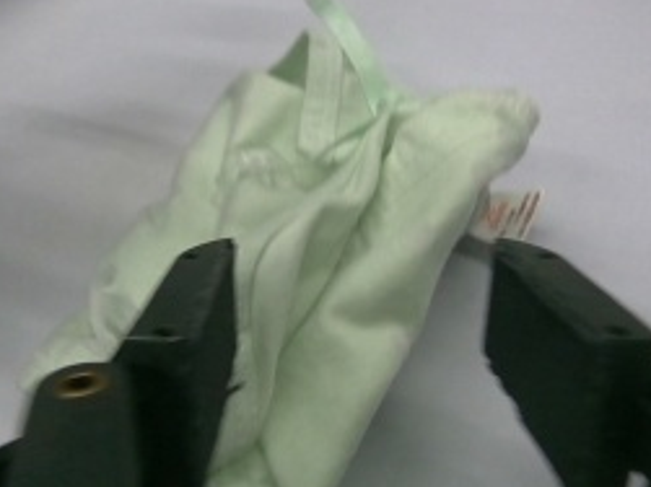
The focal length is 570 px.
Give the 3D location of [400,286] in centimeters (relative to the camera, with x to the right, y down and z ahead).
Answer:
(1.3, 0.8, 9.9)

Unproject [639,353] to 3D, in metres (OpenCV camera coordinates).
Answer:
(0.038, 0.013, 0.069)

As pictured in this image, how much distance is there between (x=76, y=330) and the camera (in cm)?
12.3

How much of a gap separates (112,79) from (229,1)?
76 mm

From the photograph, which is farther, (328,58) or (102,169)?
(102,169)

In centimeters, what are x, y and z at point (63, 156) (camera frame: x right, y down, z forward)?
(-10.6, -3.5, 22.6)

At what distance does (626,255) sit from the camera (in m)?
0.159

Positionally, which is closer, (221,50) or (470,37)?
(470,37)

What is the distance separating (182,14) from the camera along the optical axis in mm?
290

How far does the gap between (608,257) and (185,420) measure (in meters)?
0.133

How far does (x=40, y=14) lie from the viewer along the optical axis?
31.6cm

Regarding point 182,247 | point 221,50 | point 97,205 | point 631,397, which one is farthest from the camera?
point 221,50

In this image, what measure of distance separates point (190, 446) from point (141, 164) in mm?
164

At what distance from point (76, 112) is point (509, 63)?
184 millimetres

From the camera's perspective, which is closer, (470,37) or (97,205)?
(97,205)

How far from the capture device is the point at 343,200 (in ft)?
0.353

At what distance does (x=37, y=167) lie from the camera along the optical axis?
0.224 meters

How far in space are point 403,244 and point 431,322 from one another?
0.196ft

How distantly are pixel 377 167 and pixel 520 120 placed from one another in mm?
32

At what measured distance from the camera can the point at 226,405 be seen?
88 millimetres

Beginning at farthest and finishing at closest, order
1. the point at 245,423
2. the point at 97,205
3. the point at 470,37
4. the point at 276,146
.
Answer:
1. the point at 470,37
2. the point at 97,205
3. the point at 276,146
4. the point at 245,423

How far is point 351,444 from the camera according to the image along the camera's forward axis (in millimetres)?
93

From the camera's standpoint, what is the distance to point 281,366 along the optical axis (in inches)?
3.87
